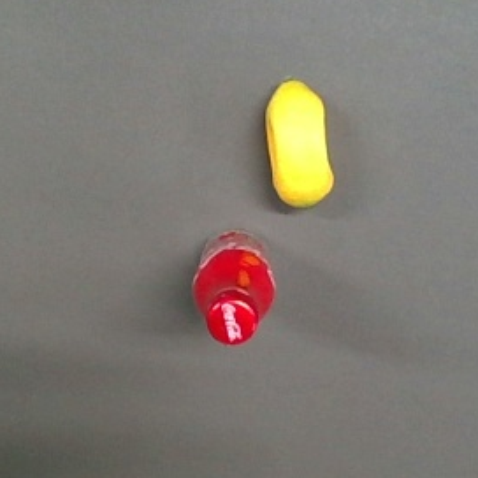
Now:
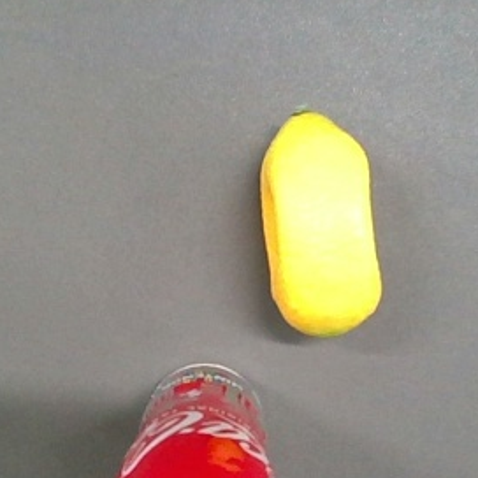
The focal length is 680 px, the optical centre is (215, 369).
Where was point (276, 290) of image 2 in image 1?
[275, 182]
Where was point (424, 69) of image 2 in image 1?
[360, 49]
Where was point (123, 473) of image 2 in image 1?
[201, 269]
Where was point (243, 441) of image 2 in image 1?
[258, 254]
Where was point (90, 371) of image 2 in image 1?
[169, 233]
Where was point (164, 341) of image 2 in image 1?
[211, 215]
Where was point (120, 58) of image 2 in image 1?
[184, 48]
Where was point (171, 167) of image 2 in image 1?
[214, 111]
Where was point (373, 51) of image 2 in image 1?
[330, 39]
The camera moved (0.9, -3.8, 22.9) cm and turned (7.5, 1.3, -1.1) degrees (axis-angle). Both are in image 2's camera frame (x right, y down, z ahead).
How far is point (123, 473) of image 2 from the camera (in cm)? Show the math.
Same point in image 1: (201, 269)
Lens distortion: small
Without the rotation = (201, 269) rotated by (-7.5, -1.3, 1.1) degrees = (187, 358)
Disparity in y = 358 − 473 = -115 px
Pixels from centre = 358 − 369 = -11 px
Depth = (focal length × move down − pixels from centre × move ahead) / disparity = (680 × (-3.8) − (-11) × 22.9) / (-115) = (-2584 − (-251.9)) / (-115) = -2332.1 / (-115) = 20.3 cm
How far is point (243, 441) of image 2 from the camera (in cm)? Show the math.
Same point in image 1: (258, 254)
Lens distortion: small
Without the rotation = (258, 254) rotated by (-7.5, -1.3, 1.1) degrees = (243, 345)
Disparity in y = 345 − 441 = -96 px
Pixels from centre = 345 − 369 = -24 px
Depth = (focal length × move down − pixels from centre × move ahead) / disparity = (680 × (-3.8) − (-24) × 22.9) / (-96) = (-2584 − (-549.6)) / (-96) = -2034.4 / (-96) = 21.2 cm
